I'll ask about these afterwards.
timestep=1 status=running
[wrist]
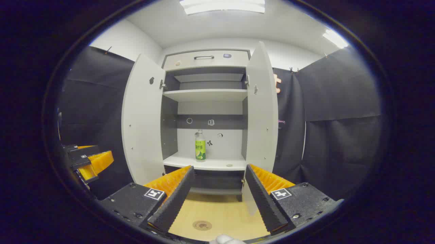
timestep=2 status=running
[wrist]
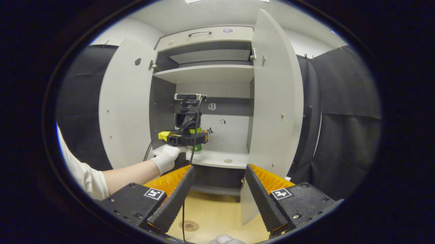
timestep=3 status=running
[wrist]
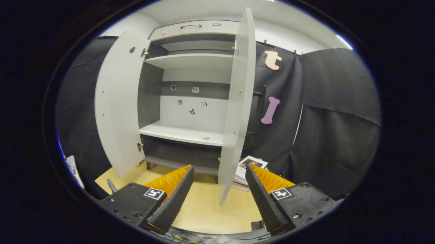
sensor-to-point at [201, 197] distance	0.450 meters
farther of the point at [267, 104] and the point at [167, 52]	the point at [267, 104]
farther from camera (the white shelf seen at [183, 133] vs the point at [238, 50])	the white shelf seen at [183, 133]
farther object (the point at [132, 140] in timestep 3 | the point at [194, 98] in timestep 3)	the point at [194, 98] in timestep 3
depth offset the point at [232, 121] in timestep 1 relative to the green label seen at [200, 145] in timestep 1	0.165 meters
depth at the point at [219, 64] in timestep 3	0.505 meters
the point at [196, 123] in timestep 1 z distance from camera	0.775 meters
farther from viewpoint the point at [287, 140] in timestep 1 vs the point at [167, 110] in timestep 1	the point at [287, 140] in timestep 1
